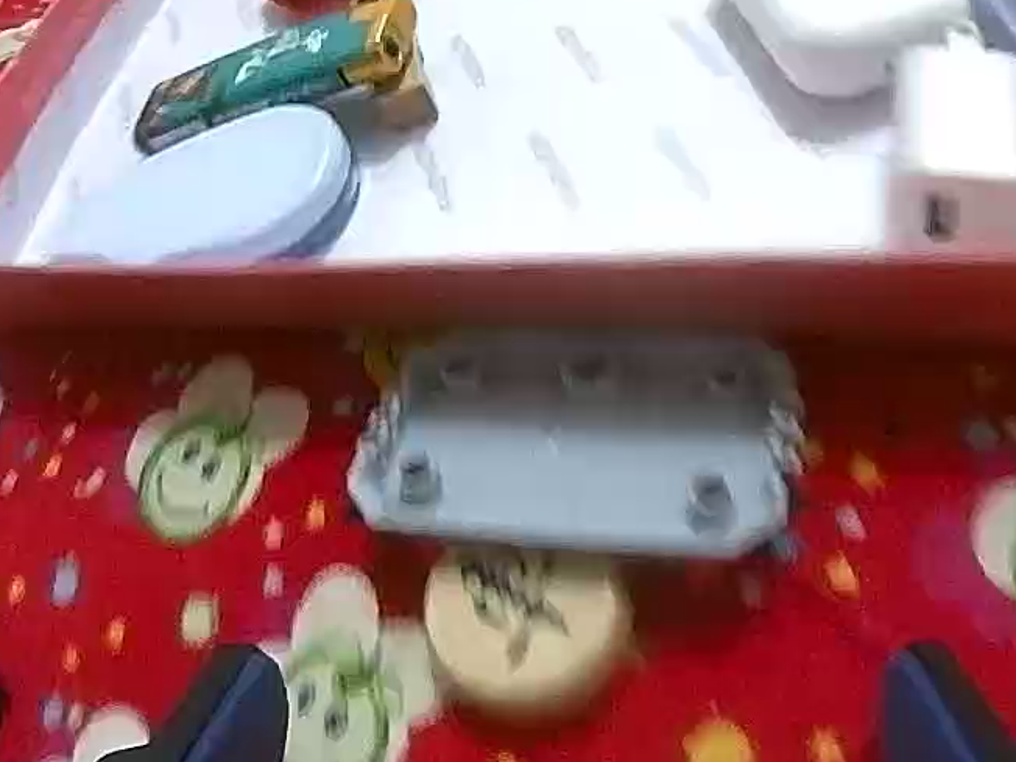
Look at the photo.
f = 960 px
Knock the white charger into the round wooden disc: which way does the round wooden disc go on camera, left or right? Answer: left
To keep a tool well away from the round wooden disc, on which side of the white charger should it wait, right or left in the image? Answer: right
